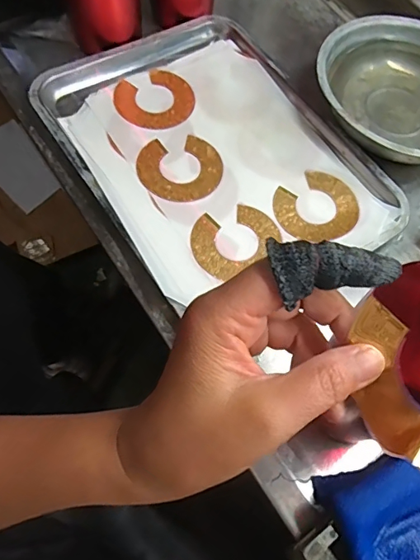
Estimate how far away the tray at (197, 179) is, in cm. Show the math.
Edge pixels: (31, 87), (406, 224)
Real size ≈ 40.5 cm
Apparent size = √((406 - 31)² + (224 - 87)²) = 399 px
Focal length ≈ 460 px
Depth = focal length · real size / apparent size = 460 · 40.5 / 399 = 46.7 cm
